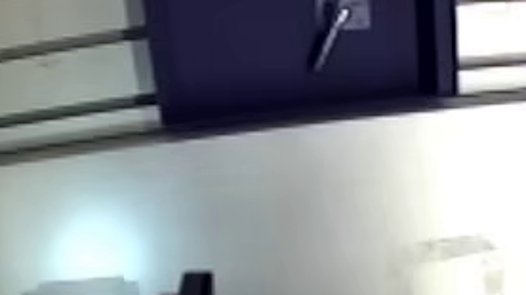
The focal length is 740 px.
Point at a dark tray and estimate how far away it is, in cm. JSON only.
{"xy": [212, 16], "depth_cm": 49.4}
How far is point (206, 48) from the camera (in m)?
0.503
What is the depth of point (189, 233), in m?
0.555
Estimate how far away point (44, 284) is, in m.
0.567
